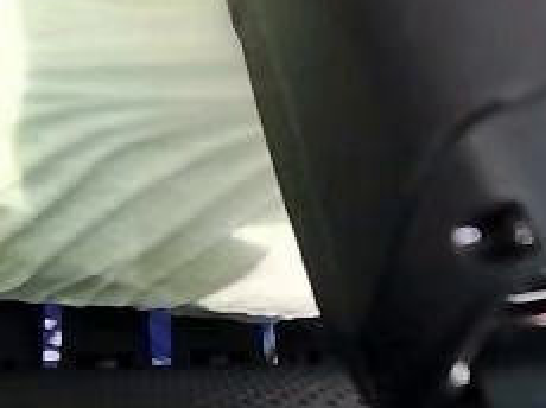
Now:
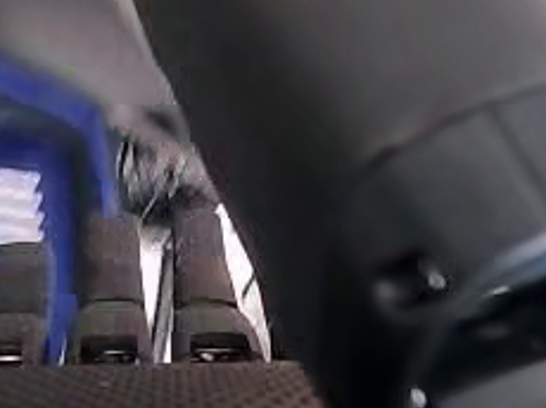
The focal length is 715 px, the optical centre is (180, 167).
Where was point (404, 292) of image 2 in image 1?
on the gripper
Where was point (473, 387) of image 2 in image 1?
on the gripper
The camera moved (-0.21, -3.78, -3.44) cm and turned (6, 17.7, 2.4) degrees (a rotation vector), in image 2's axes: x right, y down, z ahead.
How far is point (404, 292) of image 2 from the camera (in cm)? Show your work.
Match in image 1: it moves with the camera, so can't triangulate
Depth by eye ≈ 5.5 cm
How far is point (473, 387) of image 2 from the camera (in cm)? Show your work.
Match in image 1: it moves with the camera, so can't triangulate
Depth by eye ≈ 5.8 cm
